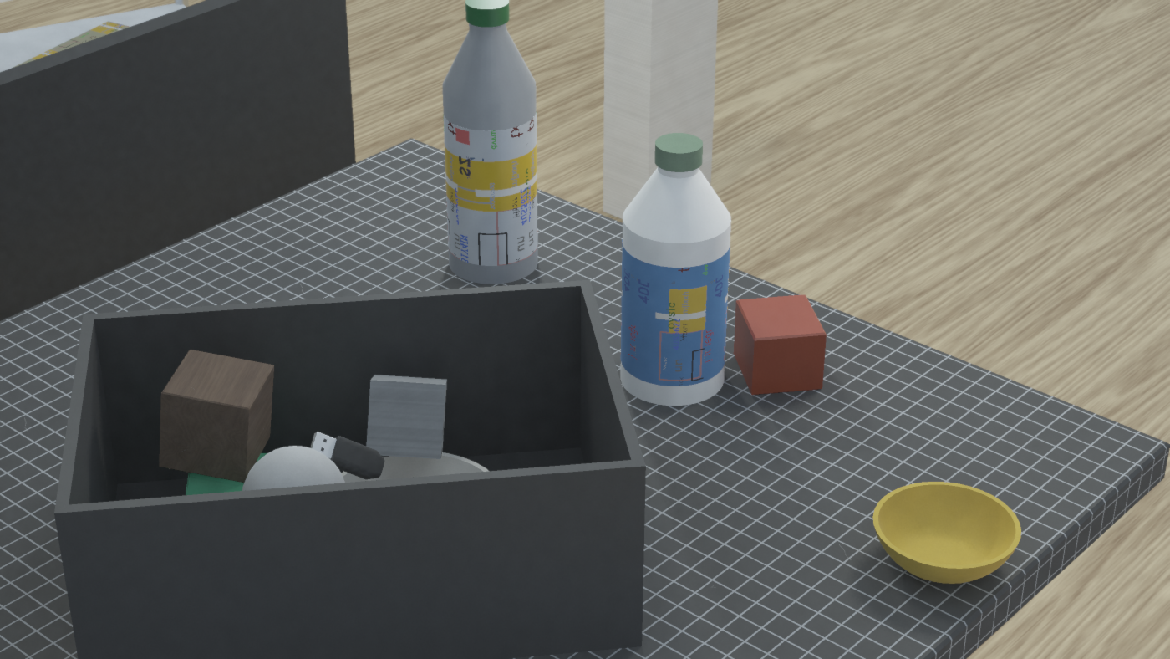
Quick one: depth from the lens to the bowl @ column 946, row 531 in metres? Approximately 1.17 m.
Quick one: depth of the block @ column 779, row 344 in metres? Approximately 1.29 m.
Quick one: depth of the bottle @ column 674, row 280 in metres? Approximately 1.25 m.
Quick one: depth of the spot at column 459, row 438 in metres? Approximately 1.24 m.
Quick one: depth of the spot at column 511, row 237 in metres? Approximately 1.43 m.
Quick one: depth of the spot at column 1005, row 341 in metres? Approximately 2.77 m.
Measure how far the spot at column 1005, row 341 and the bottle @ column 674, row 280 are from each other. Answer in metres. I'd say 1.61 m.
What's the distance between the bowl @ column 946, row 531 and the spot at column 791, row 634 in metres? Roughly 0.13 m in a straight line.
